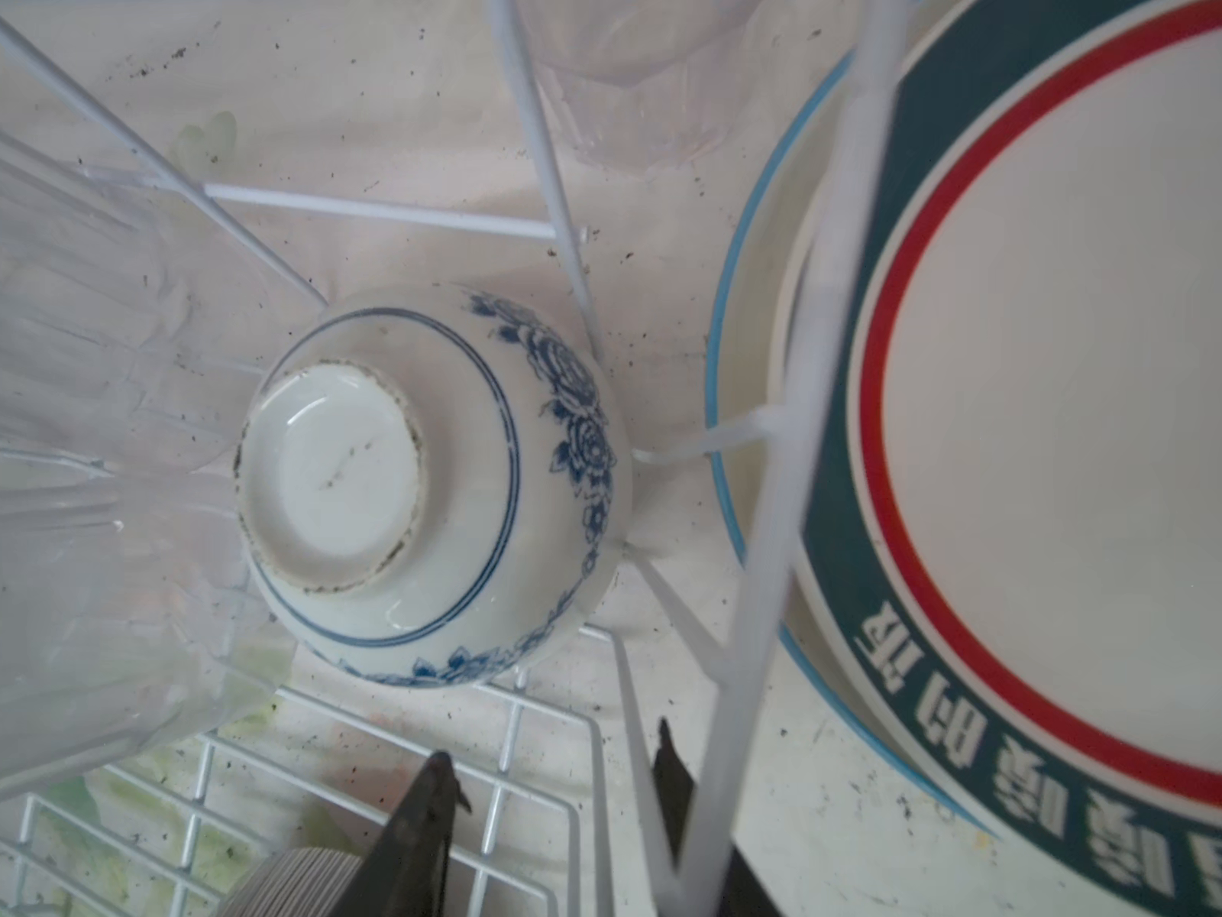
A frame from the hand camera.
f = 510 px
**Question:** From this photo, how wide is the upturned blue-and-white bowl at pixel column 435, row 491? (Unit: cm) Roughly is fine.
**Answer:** 9 cm.

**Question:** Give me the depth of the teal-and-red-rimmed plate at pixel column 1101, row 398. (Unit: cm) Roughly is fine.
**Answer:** 12 cm.

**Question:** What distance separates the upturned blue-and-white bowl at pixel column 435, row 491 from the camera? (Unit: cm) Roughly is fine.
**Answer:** 10 cm.

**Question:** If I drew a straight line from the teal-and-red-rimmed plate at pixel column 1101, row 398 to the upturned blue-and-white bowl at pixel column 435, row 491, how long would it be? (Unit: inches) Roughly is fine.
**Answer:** 6 in.

